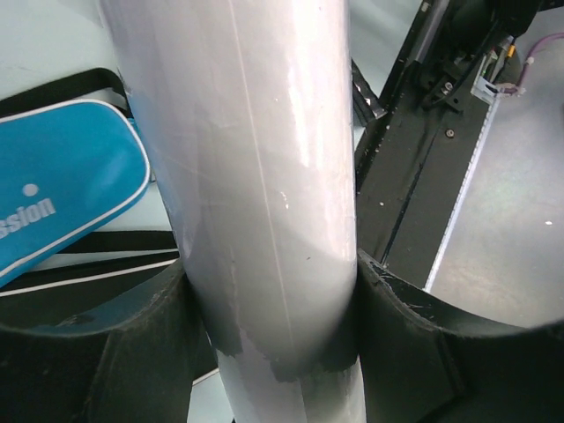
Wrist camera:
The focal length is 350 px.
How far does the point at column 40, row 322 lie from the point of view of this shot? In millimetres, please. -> 280 mm
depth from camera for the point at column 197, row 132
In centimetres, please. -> 7.8 cm
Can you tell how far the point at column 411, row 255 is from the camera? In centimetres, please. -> 39.0 cm
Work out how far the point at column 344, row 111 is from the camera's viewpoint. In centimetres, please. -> 9.0 cm
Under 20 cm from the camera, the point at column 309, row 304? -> yes
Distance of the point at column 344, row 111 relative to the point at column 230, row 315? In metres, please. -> 0.067 m
